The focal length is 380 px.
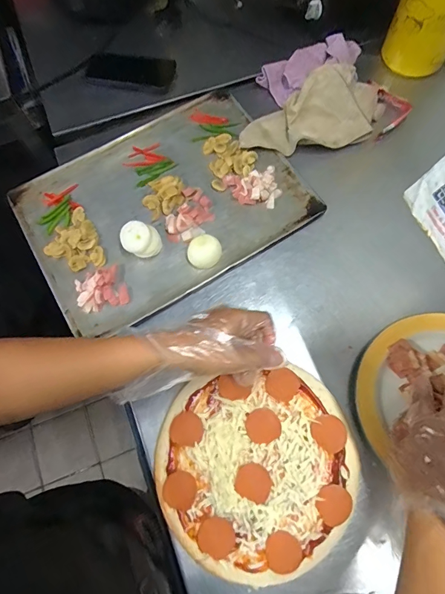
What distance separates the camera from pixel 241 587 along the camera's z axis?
18.53 inches

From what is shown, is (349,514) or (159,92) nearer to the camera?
(349,514)

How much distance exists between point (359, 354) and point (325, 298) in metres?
0.097

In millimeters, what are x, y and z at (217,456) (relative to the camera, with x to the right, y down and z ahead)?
(-7, 207, 496)

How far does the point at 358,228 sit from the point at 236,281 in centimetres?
22.6

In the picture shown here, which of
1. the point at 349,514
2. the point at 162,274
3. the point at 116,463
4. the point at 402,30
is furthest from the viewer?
the point at 116,463

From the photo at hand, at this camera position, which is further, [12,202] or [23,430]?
[23,430]

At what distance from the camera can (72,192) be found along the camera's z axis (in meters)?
0.665

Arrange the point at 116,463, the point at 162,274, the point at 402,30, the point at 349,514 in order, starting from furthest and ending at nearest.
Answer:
1. the point at 116,463
2. the point at 402,30
3. the point at 162,274
4. the point at 349,514

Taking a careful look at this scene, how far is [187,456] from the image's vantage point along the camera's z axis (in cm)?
50.1

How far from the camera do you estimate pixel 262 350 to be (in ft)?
1.399

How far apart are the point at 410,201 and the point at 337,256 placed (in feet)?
1.104

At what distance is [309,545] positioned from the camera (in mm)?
472

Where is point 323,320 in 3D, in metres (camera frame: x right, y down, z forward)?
(0.153, 0.036, 0.580)

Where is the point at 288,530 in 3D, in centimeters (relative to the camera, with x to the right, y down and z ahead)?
(8.2, 28.9, 47.7)

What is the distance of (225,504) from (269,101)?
2.318 ft

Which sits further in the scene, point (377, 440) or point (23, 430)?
point (23, 430)

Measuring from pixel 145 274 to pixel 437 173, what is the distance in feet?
1.447

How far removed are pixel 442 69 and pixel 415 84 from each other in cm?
5.0

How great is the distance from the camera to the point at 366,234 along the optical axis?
0.628m

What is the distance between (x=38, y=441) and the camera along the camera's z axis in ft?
4.529

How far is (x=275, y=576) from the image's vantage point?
46.9cm

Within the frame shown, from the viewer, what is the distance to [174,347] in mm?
392
